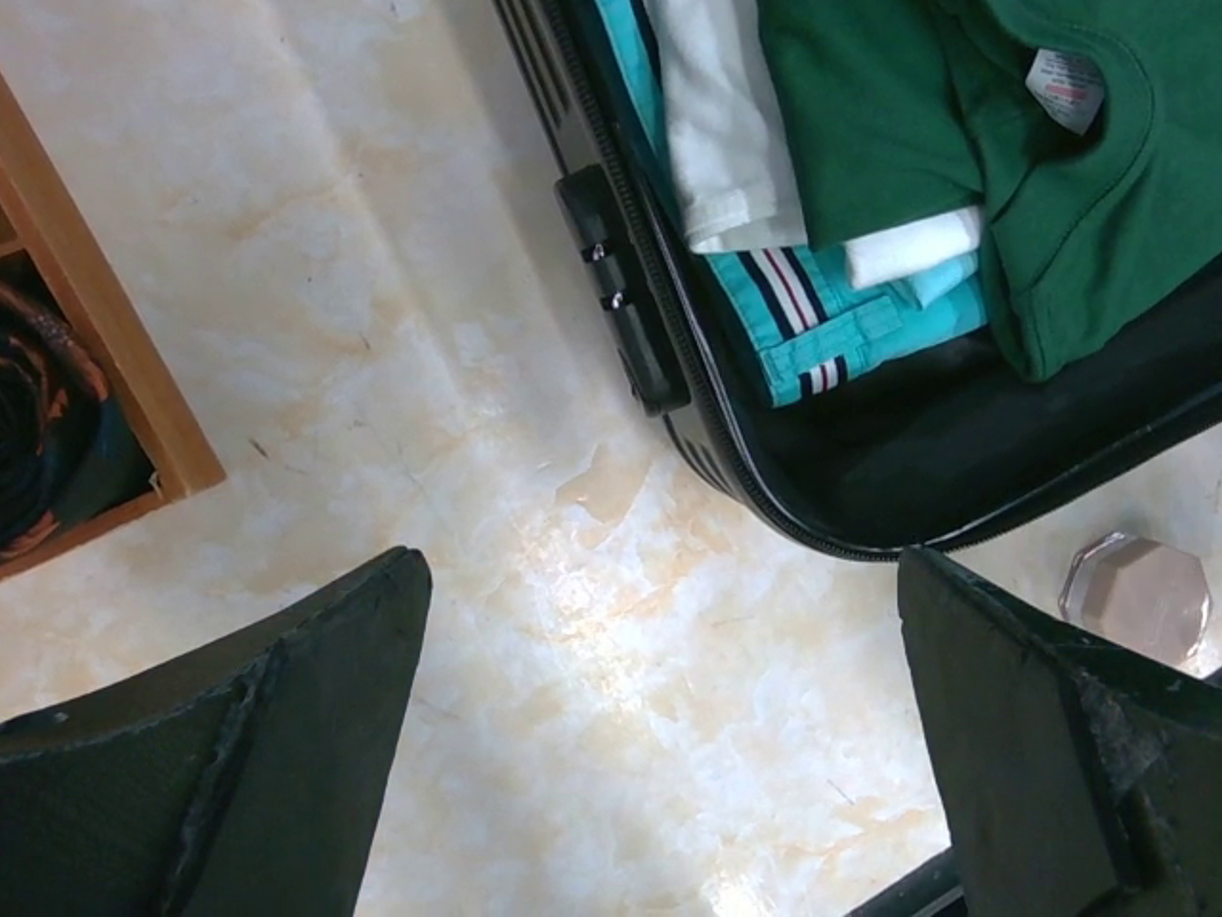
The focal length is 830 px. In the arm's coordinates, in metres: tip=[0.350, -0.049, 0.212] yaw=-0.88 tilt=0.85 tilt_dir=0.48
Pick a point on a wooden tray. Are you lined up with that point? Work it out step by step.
Wooden tray: pixel (46, 249)
Spot straight below the gripper: (544, 484)
Offset right in the image ≈ -0.156 m
Offset up in the image ≈ 0.077 m
Image right, in the arm's axes = (cos(yaw), sin(yaw)) = (cos(-0.88), sin(-0.88)) = (0.637, -0.771)
Image up, in the arm's axes = (-sin(yaw), cos(yaw)) = (0.771, 0.637)
Move = offset right · image right + offset up · image up = -0.156 · (0.637, -0.771) + 0.077 · (0.771, 0.637) = (-0.040, 0.169) m
New position = tip + move = (0.350, -0.049) + (-0.040, 0.169) = (0.310, 0.120) m
Length of the move = √((-0.040)² + 0.169²) = 0.174 m
Lined up (within 0.02 m)? 0.174 ≥ 0.02, so no
